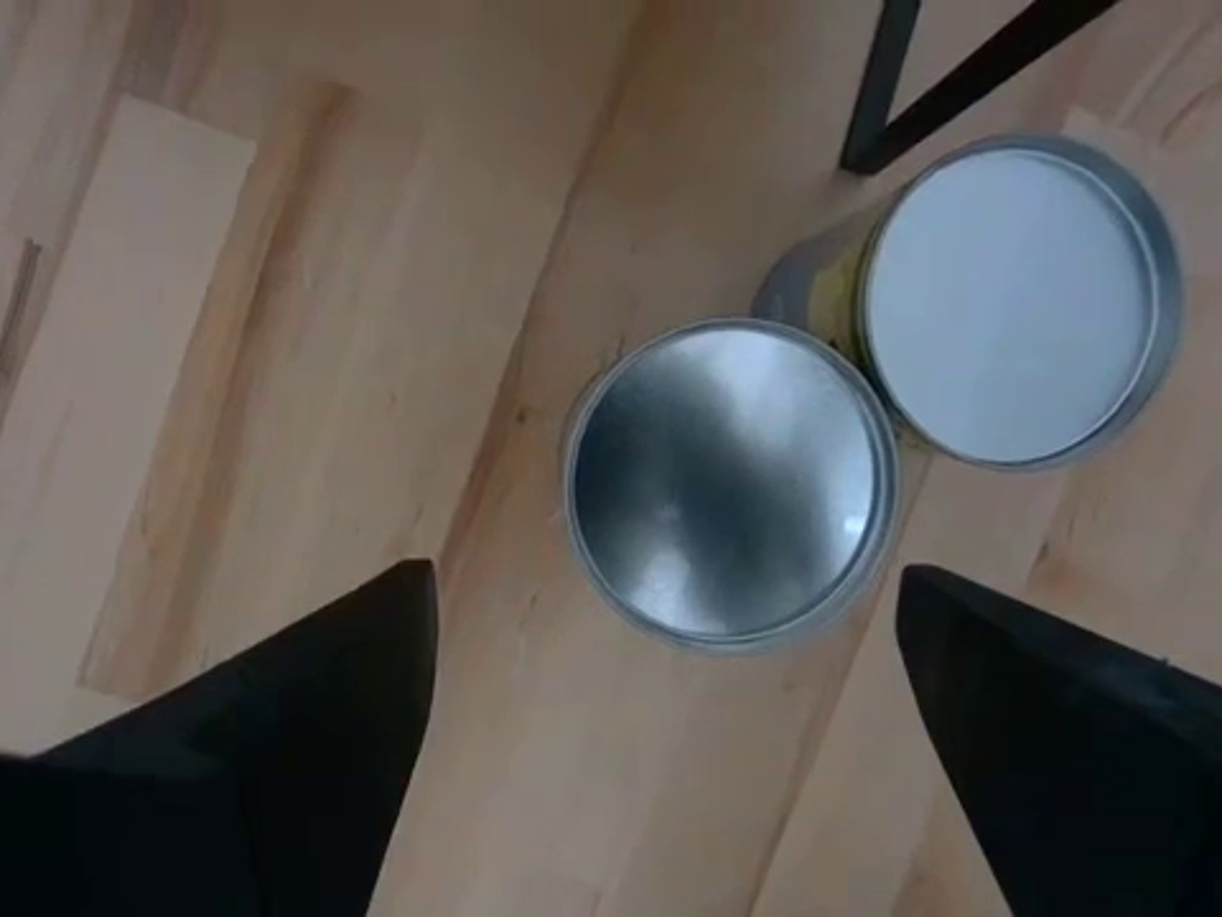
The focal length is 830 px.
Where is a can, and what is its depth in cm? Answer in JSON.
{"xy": [996, 289], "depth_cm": 16.8}
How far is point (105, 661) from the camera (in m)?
0.252
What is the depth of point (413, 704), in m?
0.094
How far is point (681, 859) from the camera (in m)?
0.271
